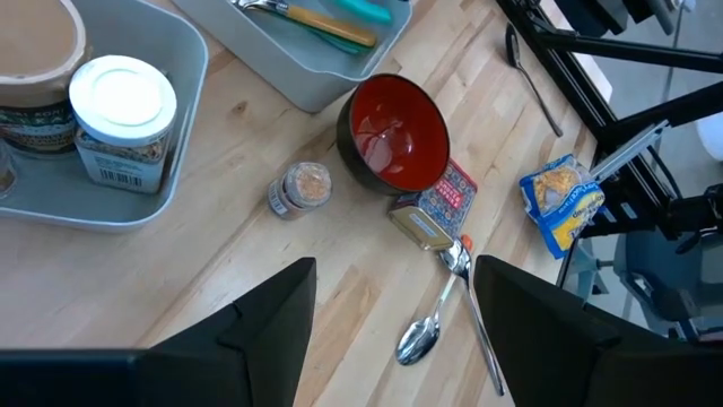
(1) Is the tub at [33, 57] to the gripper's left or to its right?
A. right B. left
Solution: B
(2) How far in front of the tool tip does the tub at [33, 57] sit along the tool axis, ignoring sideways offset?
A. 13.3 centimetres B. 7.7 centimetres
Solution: B
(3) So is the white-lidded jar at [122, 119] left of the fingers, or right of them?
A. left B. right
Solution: A
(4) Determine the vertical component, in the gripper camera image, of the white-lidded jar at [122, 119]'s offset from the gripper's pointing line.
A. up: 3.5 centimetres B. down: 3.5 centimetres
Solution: A
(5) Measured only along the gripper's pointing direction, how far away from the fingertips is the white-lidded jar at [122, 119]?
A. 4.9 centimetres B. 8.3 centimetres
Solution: B
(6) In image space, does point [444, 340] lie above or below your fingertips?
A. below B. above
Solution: A
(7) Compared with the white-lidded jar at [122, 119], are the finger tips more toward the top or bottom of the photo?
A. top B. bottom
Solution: B
